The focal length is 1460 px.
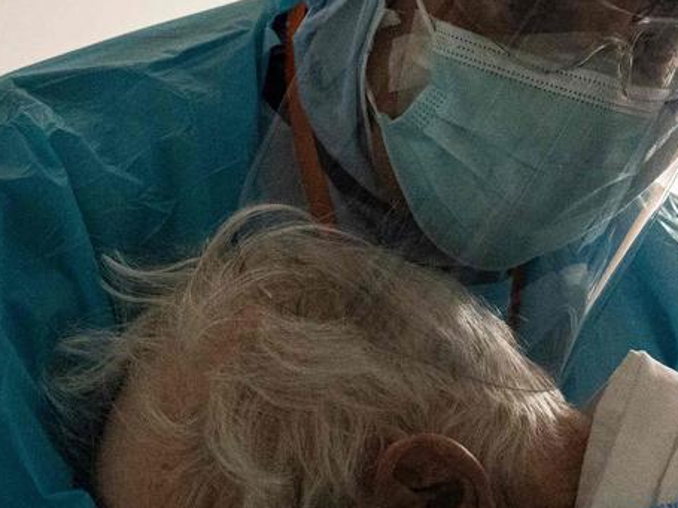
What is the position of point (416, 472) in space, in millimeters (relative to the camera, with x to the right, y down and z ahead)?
(49, 137, 911)

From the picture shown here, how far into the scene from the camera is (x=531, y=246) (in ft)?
3.86

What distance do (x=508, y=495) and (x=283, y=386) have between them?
0.16 metres

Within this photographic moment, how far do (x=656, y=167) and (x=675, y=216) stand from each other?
7.9 inches

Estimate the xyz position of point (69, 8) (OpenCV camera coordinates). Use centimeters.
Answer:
(-34, -31, 191)

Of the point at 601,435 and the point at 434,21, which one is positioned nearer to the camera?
the point at 601,435

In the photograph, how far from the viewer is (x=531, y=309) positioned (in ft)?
3.94

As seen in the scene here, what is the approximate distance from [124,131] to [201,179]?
2.9 inches

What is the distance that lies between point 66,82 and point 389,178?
0.88 ft

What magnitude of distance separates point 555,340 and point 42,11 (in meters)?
0.97

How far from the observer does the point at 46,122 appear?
1132mm

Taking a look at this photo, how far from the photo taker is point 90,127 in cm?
116

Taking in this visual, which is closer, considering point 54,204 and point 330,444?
point 330,444

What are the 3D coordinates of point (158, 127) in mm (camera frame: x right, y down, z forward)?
(-145, -102, 1194)

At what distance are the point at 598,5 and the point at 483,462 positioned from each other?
0.36 meters

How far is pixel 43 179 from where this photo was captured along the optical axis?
110 cm

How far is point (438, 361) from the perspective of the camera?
3.15 feet

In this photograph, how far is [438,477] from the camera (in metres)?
0.91

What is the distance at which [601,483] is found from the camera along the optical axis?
920mm

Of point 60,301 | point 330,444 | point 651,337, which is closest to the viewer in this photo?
point 330,444

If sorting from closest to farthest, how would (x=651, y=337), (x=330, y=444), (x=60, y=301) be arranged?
(x=330, y=444) < (x=60, y=301) < (x=651, y=337)

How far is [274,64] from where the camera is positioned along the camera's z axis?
50.8 inches
